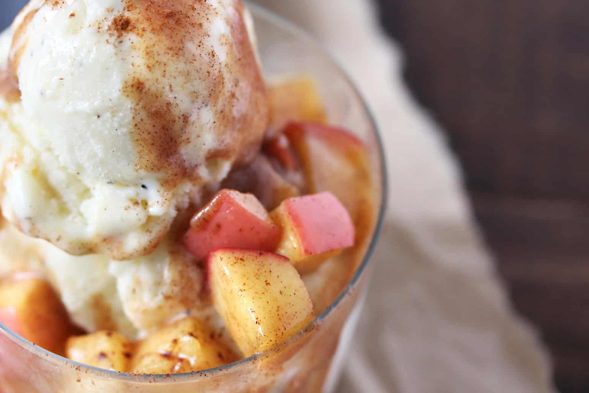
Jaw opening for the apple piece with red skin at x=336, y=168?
The apple piece with red skin at x=336, y=168 has a width of 0.014 m.
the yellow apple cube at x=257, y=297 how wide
Measured across, the yellow apple cube at x=257, y=297 comes to 0.019 m.
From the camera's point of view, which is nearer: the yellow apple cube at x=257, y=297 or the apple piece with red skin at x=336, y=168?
Of the yellow apple cube at x=257, y=297 and the apple piece with red skin at x=336, y=168, the shallower in depth is the yellow apple cube.
